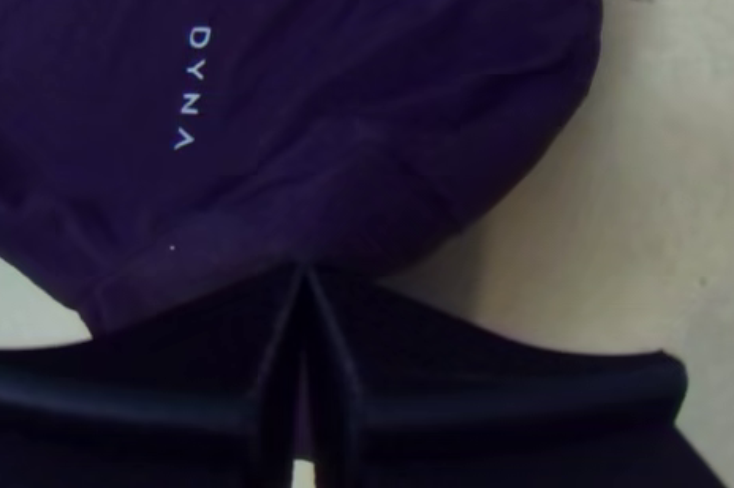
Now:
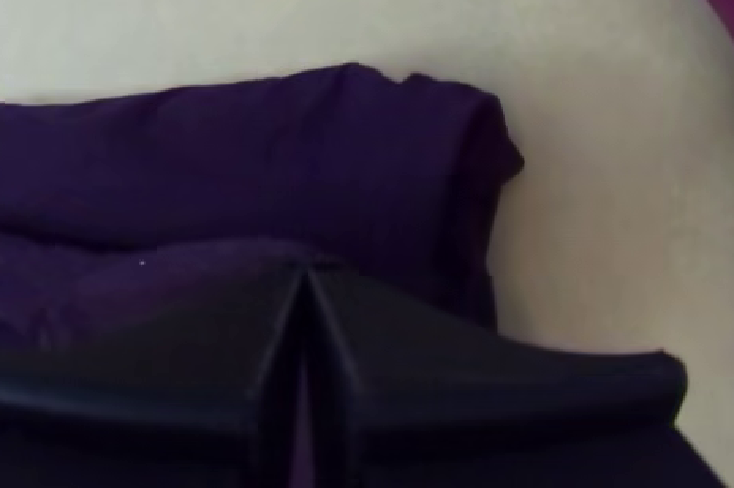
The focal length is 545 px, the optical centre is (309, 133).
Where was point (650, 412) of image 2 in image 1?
on the gripper
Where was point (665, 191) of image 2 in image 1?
out of view
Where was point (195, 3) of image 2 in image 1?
out of view
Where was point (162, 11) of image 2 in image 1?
out of view
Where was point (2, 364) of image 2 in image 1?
on the gripper
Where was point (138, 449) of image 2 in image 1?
on the gripper
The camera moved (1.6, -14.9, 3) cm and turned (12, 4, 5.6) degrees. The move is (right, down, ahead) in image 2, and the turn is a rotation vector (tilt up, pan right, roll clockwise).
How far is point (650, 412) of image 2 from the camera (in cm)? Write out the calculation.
In image 1: it moves with the camera, so can't triangulate
Depth: about 3.7 cm
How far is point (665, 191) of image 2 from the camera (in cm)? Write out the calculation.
In image 1: out of view, so can't triangulate
Depth: about 17.7 cm
